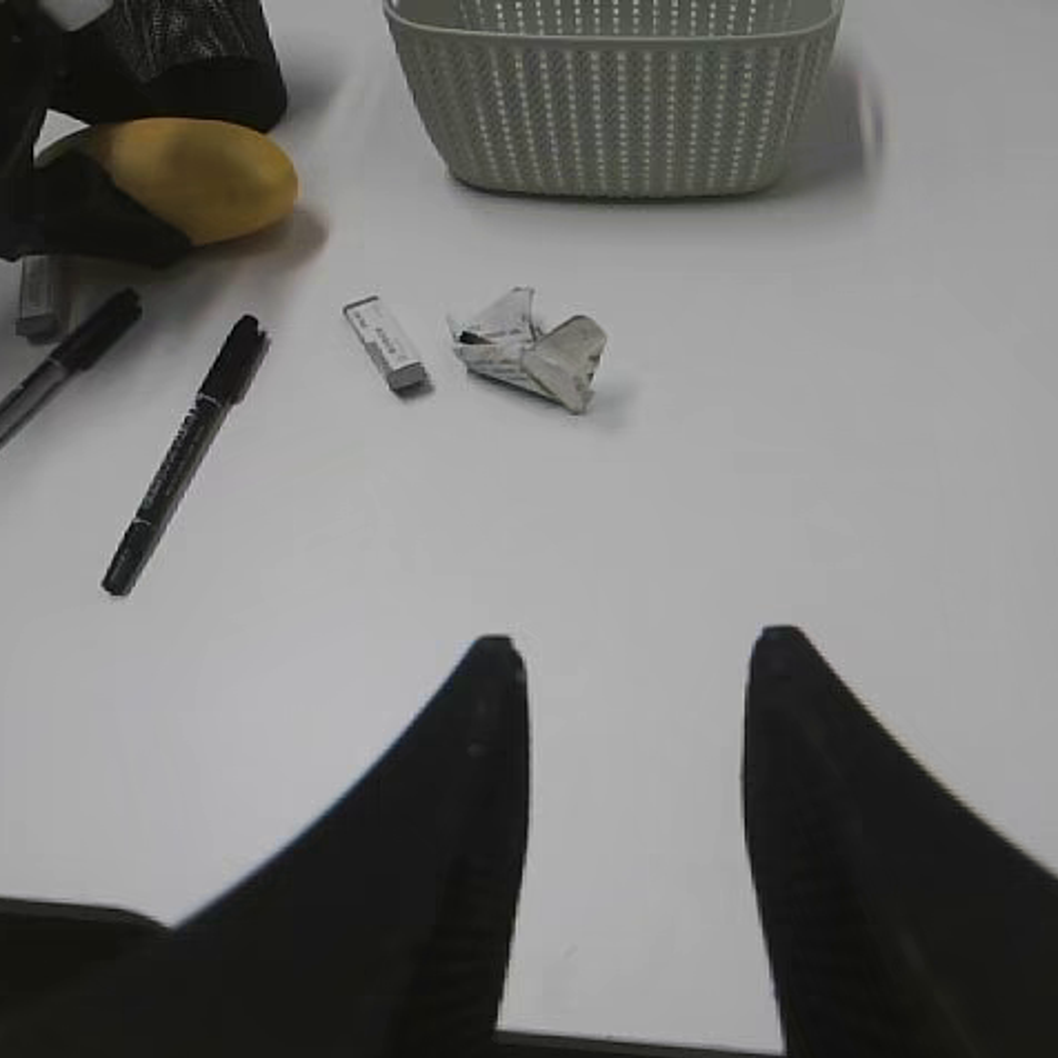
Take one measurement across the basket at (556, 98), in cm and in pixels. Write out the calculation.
Physical span ≈ 18.0 cm
Opposite edges: (414, 98), (812, 98)
Apparent span = 812 − 414 = 398 px
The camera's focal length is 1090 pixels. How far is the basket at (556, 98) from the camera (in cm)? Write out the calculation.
Distance from the camera = focal length × physical span / apparent span = 1090 × 18.0 / 398 = 49.3 cm
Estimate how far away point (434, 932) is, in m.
0.070
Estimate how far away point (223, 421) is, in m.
0.447
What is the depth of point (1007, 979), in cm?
6.2
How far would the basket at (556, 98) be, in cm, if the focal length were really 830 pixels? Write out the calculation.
Distance from the camera = focal length × physical span / apparent span = 830 × 18.0 / 398 = 37.5 cm
